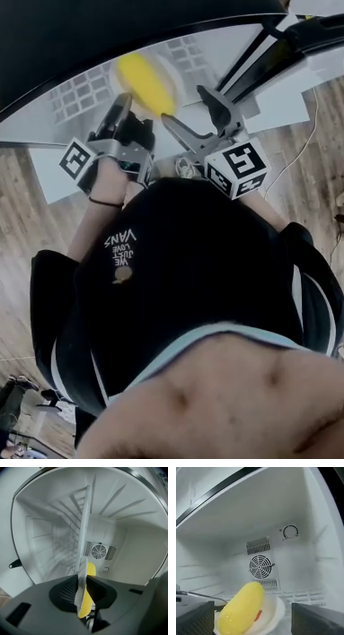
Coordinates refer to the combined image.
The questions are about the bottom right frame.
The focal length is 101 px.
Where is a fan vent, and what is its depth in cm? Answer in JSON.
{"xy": [261, 566], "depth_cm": 33.9}
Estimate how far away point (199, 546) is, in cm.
34.1
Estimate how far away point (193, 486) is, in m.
1.380
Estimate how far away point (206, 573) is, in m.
0.349
